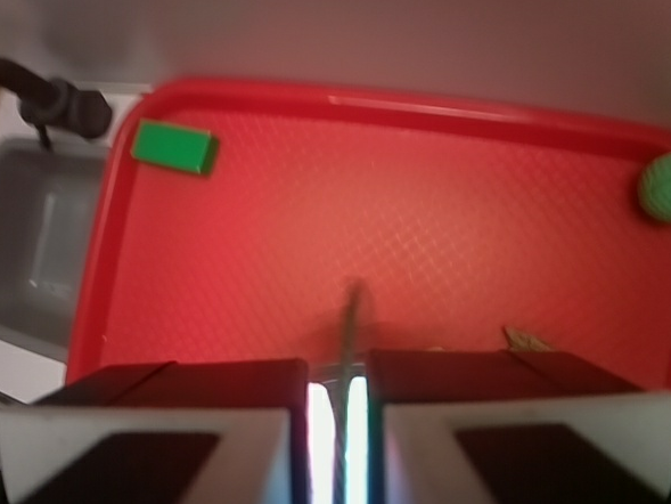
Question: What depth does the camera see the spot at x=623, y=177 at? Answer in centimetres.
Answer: 23.3 centimetres

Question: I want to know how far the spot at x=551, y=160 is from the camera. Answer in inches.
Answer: 9.4 inches

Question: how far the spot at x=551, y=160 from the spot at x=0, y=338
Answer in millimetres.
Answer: 440 millimetres

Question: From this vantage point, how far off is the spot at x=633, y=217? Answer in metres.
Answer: 0.231 metres

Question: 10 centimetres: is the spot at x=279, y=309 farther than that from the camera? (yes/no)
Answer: yes

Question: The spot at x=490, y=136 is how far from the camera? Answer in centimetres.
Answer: 24.3 centimetres

